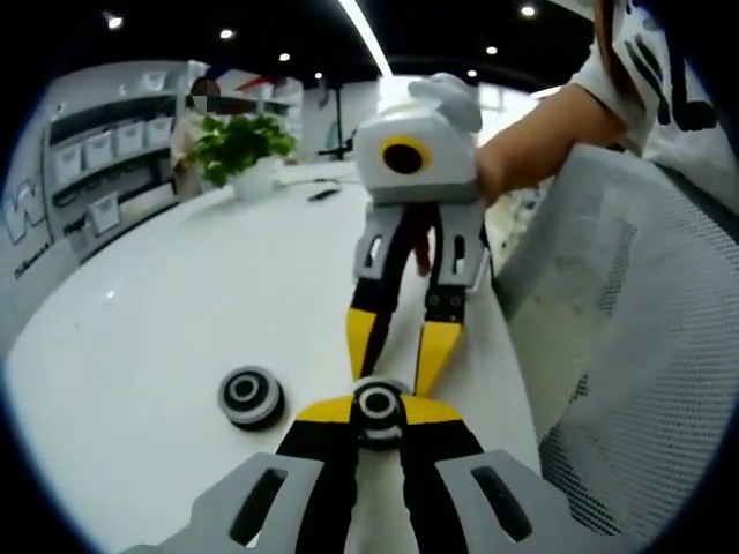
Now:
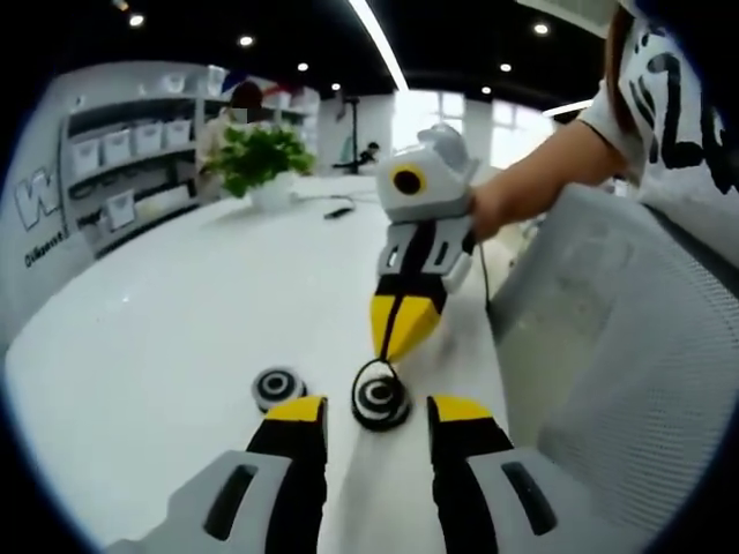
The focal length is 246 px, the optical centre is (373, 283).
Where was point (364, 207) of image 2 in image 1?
[350, 187]
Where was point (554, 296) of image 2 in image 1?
[570, 268]
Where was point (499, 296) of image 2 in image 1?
[504, 272]
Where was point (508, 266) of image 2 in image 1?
[501, 247]
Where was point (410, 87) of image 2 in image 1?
[394, 73]
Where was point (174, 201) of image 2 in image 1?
[159, 200]
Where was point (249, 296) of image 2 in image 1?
[225, 286]
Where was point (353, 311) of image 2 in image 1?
[339, 295]
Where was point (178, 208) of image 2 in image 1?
[162, 206]
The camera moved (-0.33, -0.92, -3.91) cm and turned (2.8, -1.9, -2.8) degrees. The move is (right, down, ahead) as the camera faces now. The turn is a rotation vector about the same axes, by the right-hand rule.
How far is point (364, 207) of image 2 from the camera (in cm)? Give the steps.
In image 1: (350, 187)
Lens distortion: small
Corrected for the turn = (350, 187) rotated by (-2.8, 1.9, 2.8) degrees = (363, 200)
Disparity in y = 200 - 207 = -7 px, too small to triangulate
Depth by eye ~ 74.3 cm
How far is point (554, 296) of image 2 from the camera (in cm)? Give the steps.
In image 1: (570, 268)
Lens distortion: too large to triangulate
Depth by eye ~ 19.5 cm
